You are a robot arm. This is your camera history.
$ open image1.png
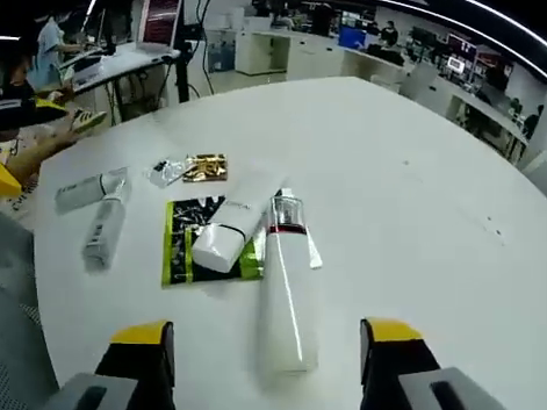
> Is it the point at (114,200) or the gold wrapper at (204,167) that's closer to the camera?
the point at (114,200)
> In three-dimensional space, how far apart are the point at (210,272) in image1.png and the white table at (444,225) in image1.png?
32.8 centimetres
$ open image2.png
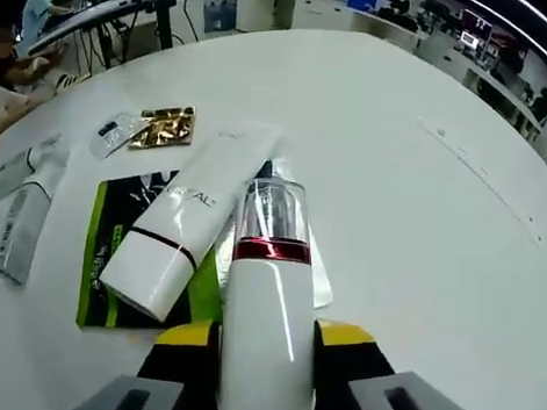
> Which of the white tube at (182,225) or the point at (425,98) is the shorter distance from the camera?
the white tube at (182,225)
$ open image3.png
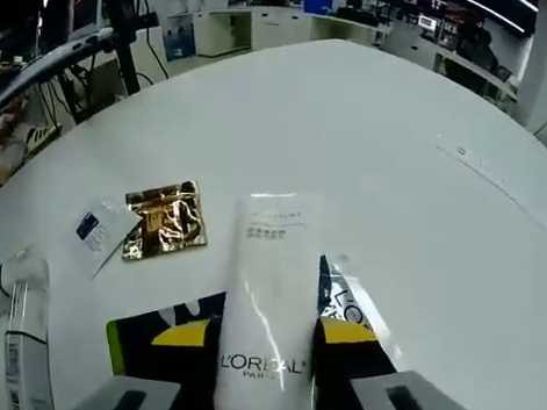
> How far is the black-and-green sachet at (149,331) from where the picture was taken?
11.5 centimetres
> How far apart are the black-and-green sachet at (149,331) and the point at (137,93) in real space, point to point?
40.8 centimetres
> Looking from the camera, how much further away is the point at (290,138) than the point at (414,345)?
13.6 centimetres
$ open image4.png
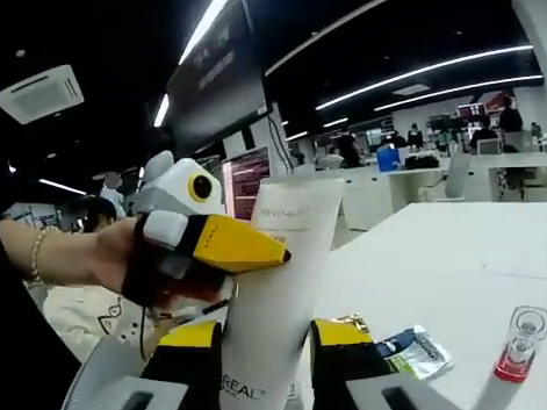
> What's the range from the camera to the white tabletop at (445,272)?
45.4 centimetres
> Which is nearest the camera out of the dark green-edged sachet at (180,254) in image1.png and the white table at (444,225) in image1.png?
the dark green-edged sachet
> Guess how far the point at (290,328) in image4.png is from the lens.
10.2 centimetres
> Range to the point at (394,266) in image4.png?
57.4 centimetres
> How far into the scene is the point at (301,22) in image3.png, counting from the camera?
194.9 centimetres
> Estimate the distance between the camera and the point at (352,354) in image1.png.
17.6 centimetres
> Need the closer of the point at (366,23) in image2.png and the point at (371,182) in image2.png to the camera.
the point at (371,182) in image2.png
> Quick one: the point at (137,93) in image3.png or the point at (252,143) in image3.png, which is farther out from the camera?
the point at (137,93) in image3.png
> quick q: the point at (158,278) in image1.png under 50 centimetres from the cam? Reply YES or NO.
YES
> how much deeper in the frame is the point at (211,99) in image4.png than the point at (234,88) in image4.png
9.3 centimetres
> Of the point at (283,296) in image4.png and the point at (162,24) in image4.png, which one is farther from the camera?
the point at (162,24) in image4.png
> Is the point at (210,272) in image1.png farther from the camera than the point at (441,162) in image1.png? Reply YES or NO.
NO
